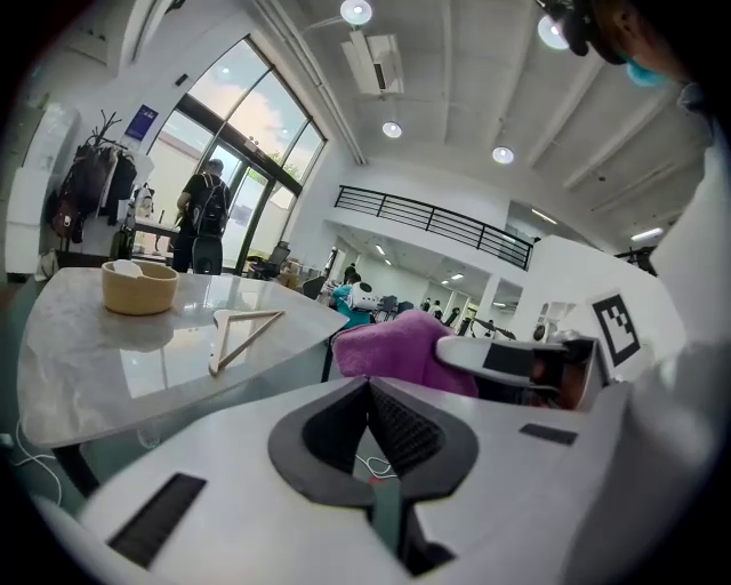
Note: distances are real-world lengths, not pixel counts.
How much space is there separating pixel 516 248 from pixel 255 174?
6.96 meters

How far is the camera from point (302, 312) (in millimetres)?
786

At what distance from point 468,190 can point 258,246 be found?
6.02 meters

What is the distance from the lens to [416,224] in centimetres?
465.9

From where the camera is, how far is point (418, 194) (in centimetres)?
461.4

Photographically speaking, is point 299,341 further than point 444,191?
No

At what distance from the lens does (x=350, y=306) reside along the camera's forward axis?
2.12 metres

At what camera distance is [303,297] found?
1054mm

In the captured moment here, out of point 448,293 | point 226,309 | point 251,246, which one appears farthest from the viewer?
point 448,293

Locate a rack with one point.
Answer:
(98, 170)

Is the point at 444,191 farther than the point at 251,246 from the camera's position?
Yes

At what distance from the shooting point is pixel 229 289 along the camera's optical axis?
647 millimetres

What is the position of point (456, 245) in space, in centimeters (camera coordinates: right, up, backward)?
(245.2, 126.4, -419.2)

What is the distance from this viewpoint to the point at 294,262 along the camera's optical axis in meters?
4.30

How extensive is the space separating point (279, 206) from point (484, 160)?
6214 millimetres

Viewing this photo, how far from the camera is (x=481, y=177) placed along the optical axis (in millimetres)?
4073

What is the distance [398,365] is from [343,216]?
562.8cm

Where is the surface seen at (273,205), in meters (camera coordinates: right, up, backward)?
(-2.243, 2.179, -3.748)
